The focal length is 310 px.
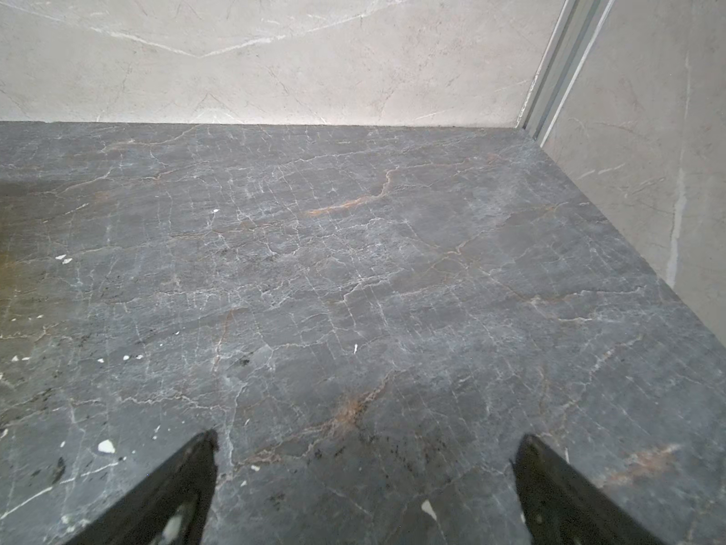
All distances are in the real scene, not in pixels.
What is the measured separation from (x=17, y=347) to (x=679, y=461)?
0.387 meters

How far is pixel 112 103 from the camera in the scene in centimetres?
37.8

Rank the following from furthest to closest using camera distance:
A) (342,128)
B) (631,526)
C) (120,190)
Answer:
1. (342,128)
2. (120,190)
3. (631,526)

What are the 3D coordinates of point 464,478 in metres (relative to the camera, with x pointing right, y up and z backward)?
(0.052, -0.099, -0.155)

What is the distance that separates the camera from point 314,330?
8.09 inches

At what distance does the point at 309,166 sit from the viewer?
12.93 inches

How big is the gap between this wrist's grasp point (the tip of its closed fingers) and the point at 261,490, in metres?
0.088

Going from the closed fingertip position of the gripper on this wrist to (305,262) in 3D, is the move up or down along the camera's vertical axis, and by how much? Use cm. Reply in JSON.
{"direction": "up", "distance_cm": 5.7}

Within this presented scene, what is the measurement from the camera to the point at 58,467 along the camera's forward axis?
0.497 ft

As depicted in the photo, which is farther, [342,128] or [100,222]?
[342,128]

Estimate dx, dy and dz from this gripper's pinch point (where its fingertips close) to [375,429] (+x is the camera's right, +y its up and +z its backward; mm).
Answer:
(6, -31, -74)

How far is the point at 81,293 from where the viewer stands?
214mm

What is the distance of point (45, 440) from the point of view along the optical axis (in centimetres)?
15.8

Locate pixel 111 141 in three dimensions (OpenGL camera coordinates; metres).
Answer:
(-0.274, 0.134, -0.339)

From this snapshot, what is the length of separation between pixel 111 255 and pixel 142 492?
229 millimetres

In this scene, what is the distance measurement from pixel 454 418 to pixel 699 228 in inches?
12.09

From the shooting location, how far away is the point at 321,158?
342 mm

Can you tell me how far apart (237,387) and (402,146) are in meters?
0.303

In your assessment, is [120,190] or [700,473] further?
[120,190]

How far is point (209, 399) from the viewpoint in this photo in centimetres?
17.4

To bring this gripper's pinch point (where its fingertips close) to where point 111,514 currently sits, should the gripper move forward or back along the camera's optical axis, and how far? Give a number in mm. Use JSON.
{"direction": "back", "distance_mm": 32}

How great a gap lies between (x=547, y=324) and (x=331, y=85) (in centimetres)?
35.6

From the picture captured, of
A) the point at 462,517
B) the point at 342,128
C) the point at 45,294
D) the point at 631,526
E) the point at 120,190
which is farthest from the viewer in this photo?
the point at 342,128

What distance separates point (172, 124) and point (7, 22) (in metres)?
0.163

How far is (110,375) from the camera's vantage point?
180 millimetres

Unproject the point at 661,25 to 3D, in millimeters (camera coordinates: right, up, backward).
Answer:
(296, 229, -295)

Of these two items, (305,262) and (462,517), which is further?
(305,262)
